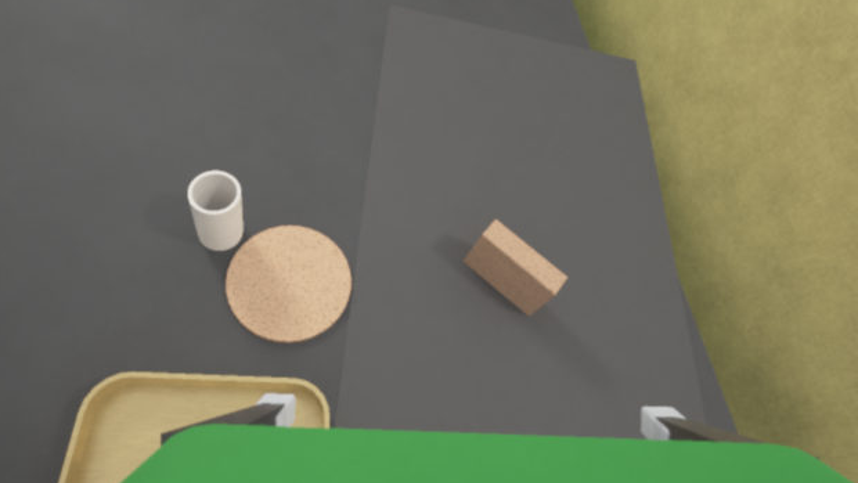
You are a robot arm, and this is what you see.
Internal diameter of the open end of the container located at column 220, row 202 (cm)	2.8
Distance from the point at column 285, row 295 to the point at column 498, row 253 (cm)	15.2
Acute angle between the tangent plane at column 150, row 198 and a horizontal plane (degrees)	0
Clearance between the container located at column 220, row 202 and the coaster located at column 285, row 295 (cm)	0.5
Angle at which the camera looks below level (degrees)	61
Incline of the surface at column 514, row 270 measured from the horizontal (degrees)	89
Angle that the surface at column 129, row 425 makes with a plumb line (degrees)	90
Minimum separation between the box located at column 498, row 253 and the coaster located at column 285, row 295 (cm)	8.9
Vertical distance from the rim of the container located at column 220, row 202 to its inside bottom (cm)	5.2
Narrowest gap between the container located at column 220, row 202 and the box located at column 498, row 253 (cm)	16.6
